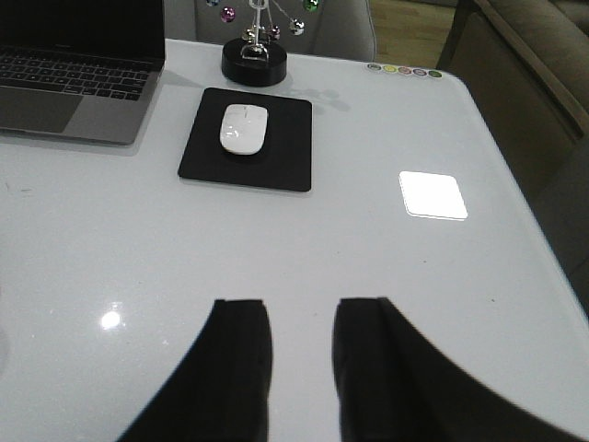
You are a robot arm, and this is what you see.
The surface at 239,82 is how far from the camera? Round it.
approximately 71 cm
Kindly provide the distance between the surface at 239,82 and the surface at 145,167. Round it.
approximately 24 cm
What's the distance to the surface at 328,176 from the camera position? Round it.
approximately 58 cm
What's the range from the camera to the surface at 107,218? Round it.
approximately 49 cm
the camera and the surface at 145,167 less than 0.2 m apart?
no
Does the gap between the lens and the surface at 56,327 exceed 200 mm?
yes
